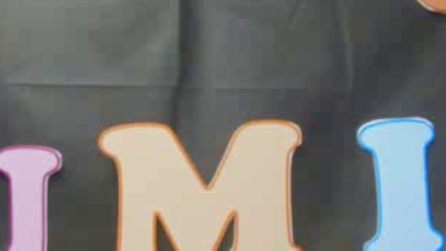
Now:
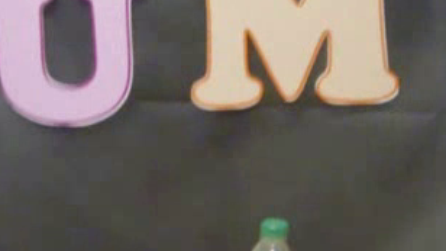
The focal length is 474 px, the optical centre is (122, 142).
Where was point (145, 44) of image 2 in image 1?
[60, 221]
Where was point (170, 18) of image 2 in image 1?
[84, 197]
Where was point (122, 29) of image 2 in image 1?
[38, 207]
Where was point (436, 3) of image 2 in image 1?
[343, 174]
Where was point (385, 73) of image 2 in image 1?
[290, 246]
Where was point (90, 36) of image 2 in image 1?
[7, 211]
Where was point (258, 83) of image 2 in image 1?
out of view
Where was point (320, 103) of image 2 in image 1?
out of view
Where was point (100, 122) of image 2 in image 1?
out of view
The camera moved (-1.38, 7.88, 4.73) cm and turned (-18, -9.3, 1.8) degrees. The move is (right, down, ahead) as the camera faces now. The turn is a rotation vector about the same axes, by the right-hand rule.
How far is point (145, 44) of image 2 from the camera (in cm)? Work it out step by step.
Same point in image 1: (60, 221)
Lens distortion: too large to triangulate
Estimated depth ~ 74.8 cm
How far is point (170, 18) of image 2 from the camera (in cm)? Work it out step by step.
Same point in image 1: (84, 197)
Lens distortion: too large to triangulate
Estimated depth ~ 73.4 cm
